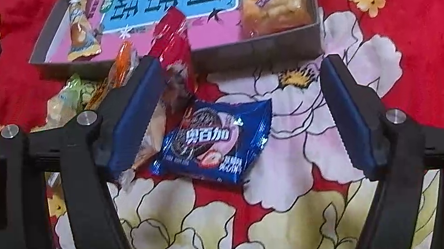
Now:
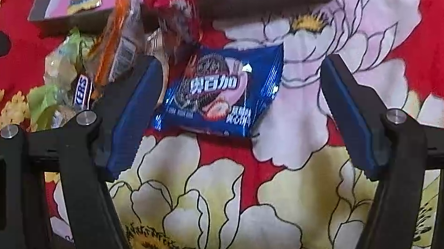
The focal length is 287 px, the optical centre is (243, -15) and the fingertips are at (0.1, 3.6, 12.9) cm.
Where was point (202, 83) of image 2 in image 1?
[197, 134]
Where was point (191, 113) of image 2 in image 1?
[187, 161]
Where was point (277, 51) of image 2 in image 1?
[266, 106]
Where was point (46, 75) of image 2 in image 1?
[49, 118]
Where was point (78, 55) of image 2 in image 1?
[79, 100]
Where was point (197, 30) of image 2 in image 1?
[193, 85]
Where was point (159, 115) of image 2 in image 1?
[157, 161]
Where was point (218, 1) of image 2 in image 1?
[211, 57]
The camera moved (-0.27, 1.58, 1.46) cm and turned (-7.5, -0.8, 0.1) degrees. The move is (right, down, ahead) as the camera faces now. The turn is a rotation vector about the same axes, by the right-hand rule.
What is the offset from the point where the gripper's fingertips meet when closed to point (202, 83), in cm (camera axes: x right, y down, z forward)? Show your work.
Match in image 1: (197, 134)
Lens distortion: too large to triangulate
Estimated depth: about 16.7 cm
Right of the camera: about -2.5 cm
Down from the camera: about 6.0 cm
From the fingertips = (right, down, depth) - fingertips = (-2.5, 6.0, 16.7) - (0.1, 3.6, 12.9) = (-2.6, 2.4, 3.8) cm
Is that point where the fingertips would close? no
